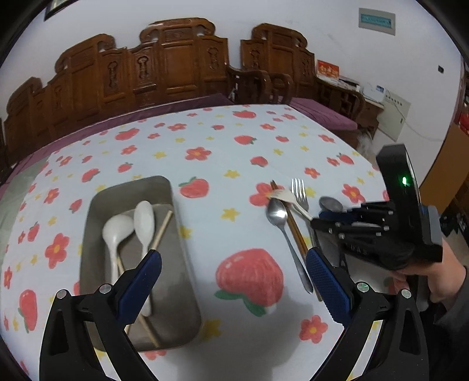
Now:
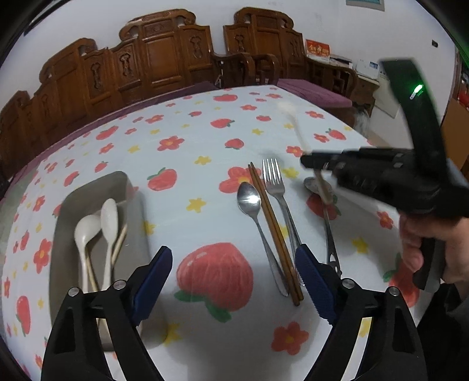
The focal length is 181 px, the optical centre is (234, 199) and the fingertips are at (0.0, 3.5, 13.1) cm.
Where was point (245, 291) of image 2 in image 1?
[277, 290]
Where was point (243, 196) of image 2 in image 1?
[273, 211]
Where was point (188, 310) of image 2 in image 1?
[228, 307]
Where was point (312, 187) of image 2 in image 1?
[327, 205]
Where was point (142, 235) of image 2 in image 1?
[180, 239]
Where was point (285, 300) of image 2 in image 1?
[309, 297]
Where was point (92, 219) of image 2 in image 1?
[124, 219]
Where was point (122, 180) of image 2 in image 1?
[160, 185]
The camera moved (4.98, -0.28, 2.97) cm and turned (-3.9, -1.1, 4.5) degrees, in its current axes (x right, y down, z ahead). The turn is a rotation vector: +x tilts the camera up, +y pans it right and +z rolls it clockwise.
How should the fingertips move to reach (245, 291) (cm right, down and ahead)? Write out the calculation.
Match in image 1: (277, 290)
Lens distortion: too large to triangulate
Estimated depth ≈ 16.0 cm
Right of the camera ≈ 1.1 cm
Down from the camera ≈ 9.0 cm
From the fingertips = (right, down, depth) - fingertips = (1.1, 9.0, 16.0) - (0.0, 3.5, 13.1) = (1.1, 5.5, 2.9) cm
Would the fingertips close on that exact spot? no
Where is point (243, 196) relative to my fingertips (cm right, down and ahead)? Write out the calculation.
Match in image 1: (273, 211)
Lens distortion: small
Without the rotation = (273, 211) rotated by (3.9, 1.1, -4.5) degrees = (277, 195)
Disparity in x = 277 - 243 = 34 px
Pixels from centre = 277 - 234 = 43 px
Depth = (focal length * move right - pixels from centre * move ahead) / disparity = (181 * 4.98 - 43 * 2.97) / 34 = (901.38 - 127.71) / 34 = 773.67 / 34 = 22.8 cm
Right of the camera = (x - centre x) * depth / focal length = (243 - 234) * 22.8 / 181 = 1.1 cm
Down from the camera = (y - centre y) * depth / focal length = (196 - 199) * 22.8 / 181 = -0.4 cm
From the fingertips = (right, down, depth) - fingertips = (1.1, -0.4, 22.8) - (0.0, 3.5, 13.1) = (1.1, -3.9, 9.7) cm
Would the fingertips close on that exact spot? no
